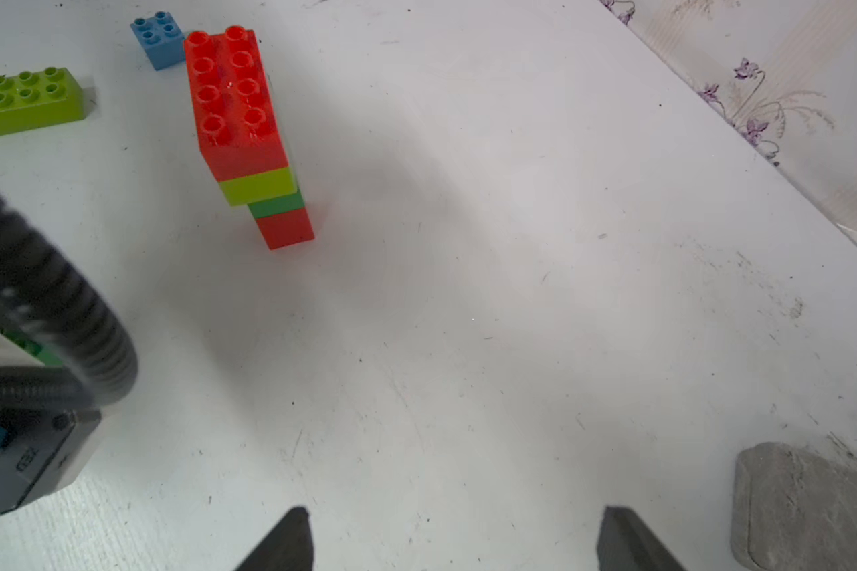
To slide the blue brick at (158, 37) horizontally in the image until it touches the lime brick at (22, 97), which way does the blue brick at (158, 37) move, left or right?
left

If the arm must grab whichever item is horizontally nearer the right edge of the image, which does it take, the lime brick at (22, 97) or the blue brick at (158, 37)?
the blue brick

